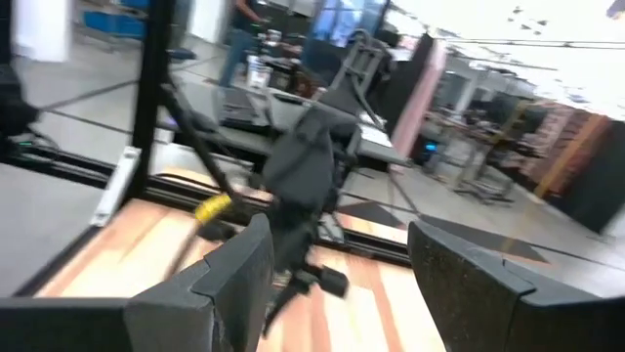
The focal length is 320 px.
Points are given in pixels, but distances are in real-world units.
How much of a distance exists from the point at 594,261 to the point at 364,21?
4.728 m

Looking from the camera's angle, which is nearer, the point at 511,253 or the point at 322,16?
the point at 322,16

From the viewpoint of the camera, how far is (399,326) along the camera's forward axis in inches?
22.14

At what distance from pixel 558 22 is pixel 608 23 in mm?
547

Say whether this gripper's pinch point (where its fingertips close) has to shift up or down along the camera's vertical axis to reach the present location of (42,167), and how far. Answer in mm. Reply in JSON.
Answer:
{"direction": "up", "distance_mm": 37}

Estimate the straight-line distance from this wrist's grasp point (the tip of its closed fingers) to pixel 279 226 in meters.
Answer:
0.222

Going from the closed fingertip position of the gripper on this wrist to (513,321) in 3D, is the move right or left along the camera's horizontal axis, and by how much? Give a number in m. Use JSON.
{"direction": "right", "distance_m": 0.026}

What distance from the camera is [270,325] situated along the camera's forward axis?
0.374 m

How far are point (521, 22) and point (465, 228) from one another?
10.828 feet

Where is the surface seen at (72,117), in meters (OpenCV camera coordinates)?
(-2.140, -0.522, 2.736)

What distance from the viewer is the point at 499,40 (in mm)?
4708

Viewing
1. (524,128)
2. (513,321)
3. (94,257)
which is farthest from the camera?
(524,128)

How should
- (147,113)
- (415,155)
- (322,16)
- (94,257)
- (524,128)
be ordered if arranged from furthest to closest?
(415,155) → (524,128) → (322,16) → (147,113) → (94,257)

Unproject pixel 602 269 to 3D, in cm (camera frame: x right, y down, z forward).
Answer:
(339.6, 109.4, 372.5)

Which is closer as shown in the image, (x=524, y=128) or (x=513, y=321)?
(x=513, y=321)

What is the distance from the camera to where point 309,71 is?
4.192ft

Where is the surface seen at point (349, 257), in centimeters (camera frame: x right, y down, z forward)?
(7.1, 17.7, 69.7)

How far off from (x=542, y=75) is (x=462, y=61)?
117.6 centimetres

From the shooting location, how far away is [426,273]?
9.2 cm

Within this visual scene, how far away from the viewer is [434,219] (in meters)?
3.417

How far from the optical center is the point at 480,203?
4.496 metres

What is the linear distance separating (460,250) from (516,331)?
2.4 centimetres

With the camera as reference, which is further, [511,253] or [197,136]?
[511,253]

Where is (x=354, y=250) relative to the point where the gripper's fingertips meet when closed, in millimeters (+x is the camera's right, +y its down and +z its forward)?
(73, 147, 605)

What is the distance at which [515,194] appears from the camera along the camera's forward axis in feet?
17.592

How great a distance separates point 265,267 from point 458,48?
18.468ft

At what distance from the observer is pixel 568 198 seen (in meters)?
5.241
